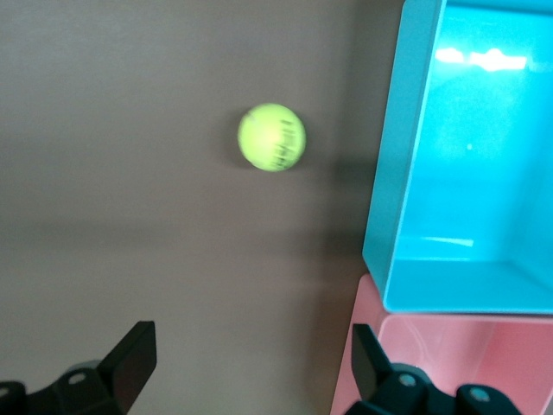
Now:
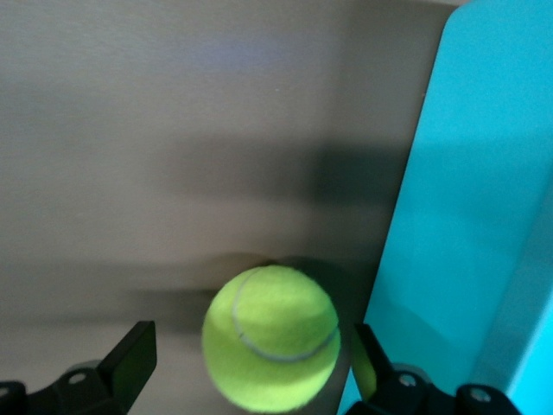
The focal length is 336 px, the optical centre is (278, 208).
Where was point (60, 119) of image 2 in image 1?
[231, 68]
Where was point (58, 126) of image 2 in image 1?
[230, 71]
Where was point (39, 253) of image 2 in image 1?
[220, 131]
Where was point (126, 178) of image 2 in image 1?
[257, 93]
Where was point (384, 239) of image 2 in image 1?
[383, 120]
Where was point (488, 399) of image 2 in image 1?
on the gripper
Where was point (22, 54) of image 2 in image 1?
[219, 42]
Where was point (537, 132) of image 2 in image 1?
[423, 44]
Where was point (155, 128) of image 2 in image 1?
[270, 68]
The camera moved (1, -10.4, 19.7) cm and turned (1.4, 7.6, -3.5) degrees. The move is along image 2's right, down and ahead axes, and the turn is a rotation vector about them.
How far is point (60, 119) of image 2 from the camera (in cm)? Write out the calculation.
Same point in image 1: (231, 68)
Lens distortion: small
Corrected for the turn = (231, 68) rotated by (-1.4, -7.6, 3.5) degrees = (194, 70)
Shift in x = 194 - 60 = 134 px
Pixels from centre = 194 - 278 = -84 px
Depth = (focal length · move right - pixels from centre · move ahead) / shift = (336 · 1 - (-84) · 19.7) / 134 = (336 - (-1654.8)) / 134 = 1990.8 / 134 = 14.9 cm
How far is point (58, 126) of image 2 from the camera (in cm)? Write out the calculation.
Same point in image 1: (230, 71)
Lens distortion: small
Corrected for the turn = (230, 71) rotated by (-1.4, -7.6, 3.5) degrees = (193, 73)
Shift in x = 193 - 58 = 135 px
Pixels from centre = 193 - 278 = -85 px
Depth = (focal length · move right - pixels from centre · move ahead) / shift = (336 · 1 - (-85) · 19.7) / 135 = (336 - (-1674.5)) / 135 = 2010.5 / 135 = 14.9 cm
